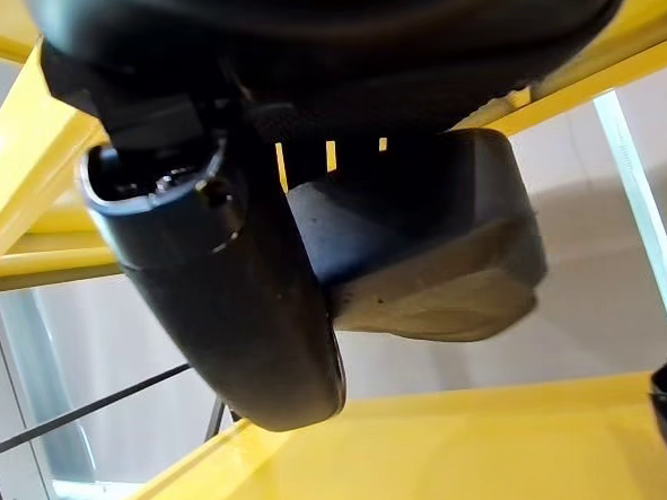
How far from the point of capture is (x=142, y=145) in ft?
0.166

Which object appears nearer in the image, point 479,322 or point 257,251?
point 257,251

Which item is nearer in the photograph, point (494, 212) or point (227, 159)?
point (227, 159)

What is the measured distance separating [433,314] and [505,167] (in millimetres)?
41

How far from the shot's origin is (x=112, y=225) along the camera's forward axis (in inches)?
2.03

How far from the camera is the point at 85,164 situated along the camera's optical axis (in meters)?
0.053

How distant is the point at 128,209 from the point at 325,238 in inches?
1.88

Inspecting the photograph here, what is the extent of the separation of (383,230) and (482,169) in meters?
0.027

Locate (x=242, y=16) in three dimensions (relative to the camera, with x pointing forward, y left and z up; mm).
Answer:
(42, 11, 28)

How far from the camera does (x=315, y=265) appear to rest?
0.085m

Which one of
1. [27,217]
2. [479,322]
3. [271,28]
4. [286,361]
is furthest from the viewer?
[27,217]

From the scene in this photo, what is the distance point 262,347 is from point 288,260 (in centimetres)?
1.9

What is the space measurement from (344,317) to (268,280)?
0.033 meters

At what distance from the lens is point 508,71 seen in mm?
52

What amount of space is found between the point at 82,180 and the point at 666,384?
0.261m

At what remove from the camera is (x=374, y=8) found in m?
0.043

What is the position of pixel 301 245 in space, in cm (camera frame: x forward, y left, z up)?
(7.1, 0.7, 0.1)

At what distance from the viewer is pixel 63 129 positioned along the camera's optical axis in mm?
164

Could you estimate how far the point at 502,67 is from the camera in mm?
51

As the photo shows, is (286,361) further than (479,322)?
No

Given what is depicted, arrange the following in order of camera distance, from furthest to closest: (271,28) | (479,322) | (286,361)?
(479,322), (286,361), (271,28)

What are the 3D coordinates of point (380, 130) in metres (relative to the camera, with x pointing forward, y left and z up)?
(0.065, -0.009, 0.022)

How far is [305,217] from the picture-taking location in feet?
0.315
